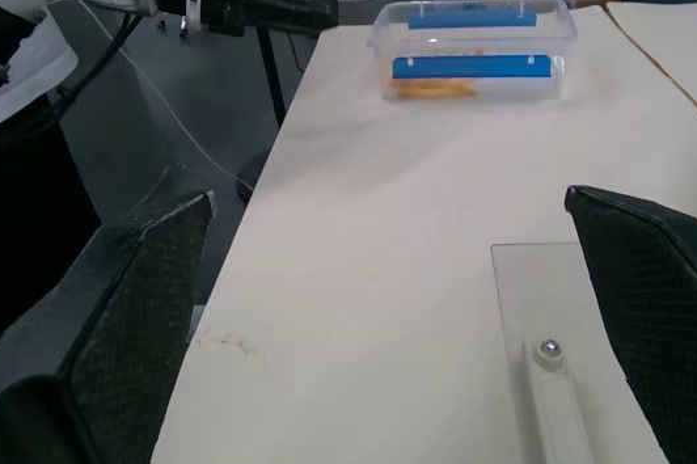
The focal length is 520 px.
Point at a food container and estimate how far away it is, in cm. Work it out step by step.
Location: (499, 47)
Edge pixels: (375, 55), (572, 47)
Apparent span = √((572 − 375)² + (55 − 47)²) = 197 px
Physical span ≈ 17.8 cm
Depth = focal length × physical span ÷ apparent span = 520 × 17.8 ÷ 197 = 47.0 cm
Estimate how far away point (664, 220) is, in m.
0.075
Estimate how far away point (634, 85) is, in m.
0.504
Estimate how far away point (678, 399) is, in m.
0.069
